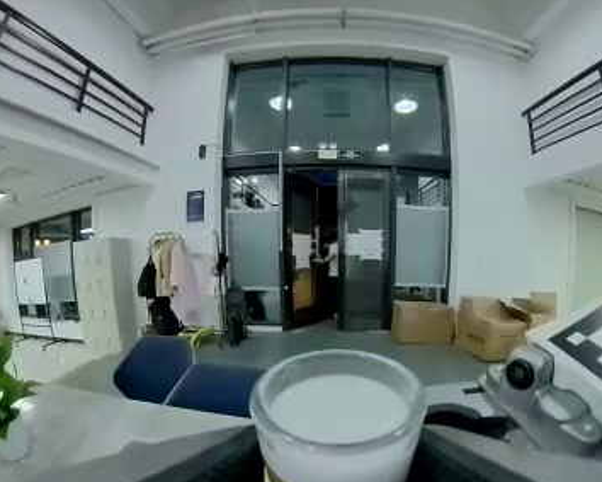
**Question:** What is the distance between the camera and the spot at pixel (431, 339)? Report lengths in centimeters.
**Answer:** 298.4cm

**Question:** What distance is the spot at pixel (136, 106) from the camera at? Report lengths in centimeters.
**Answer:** 370.4cm

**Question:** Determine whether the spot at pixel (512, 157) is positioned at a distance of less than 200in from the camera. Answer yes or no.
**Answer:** Yes

